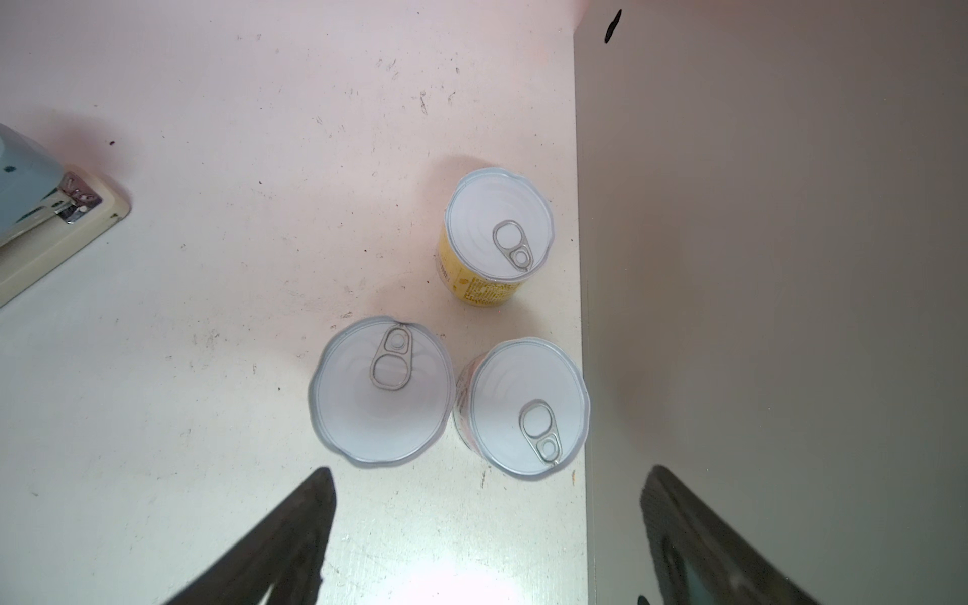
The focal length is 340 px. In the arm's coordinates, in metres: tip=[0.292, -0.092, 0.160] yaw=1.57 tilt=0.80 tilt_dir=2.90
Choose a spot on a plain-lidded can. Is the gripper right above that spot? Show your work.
Plain-lidded can: pixel (499, 223)
Spot straight below the gripper: (430, 444)
Offset right in the image ≈ 0.033 m
Offset up in the image ≈ 0.129 m
Image right, in the arm's axes = (cos(yaw), sin(yaw)) = (cos(1.57), sin(1.57)) = (0.001, 1.000)
Image up, in the arm's axes = (-sin(yaw), cos(yaw)) = (-1.000, 0.001)
Move = offset right × image right + offset up × image up = 0.033 × (0.001, 1.000) + 0.129 × (-1.000, 0.001) = (-0.129, 0.033) m
Goal = tip + move = (0.292, -0.092) + (-0.129, 0.033) = (0.163, -0.059) m
Distance to move = √((-0.129)² + 0.033²) = 0.133 m
Lined up (within 0.02 m)? 0.133 ≥ 0.02, so no
